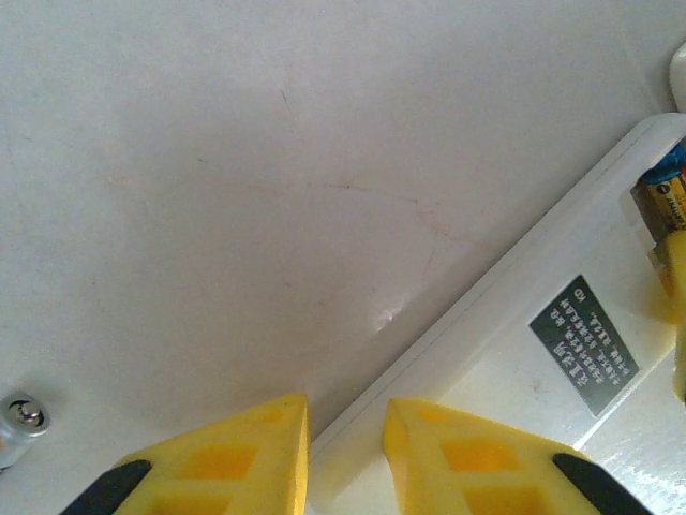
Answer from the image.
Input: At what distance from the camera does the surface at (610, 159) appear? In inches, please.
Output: 4 inches
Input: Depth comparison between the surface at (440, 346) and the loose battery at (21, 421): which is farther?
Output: the surface at (440, 346)
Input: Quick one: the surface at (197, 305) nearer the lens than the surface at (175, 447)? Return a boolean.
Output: false
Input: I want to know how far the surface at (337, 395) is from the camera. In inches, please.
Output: 4 inches
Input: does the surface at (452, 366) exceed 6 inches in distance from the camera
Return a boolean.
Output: false
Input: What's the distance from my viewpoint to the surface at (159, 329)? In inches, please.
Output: 3 inches
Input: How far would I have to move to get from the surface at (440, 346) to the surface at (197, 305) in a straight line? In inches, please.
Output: 2 inches
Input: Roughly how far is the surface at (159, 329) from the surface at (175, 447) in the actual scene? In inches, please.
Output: 1 inch
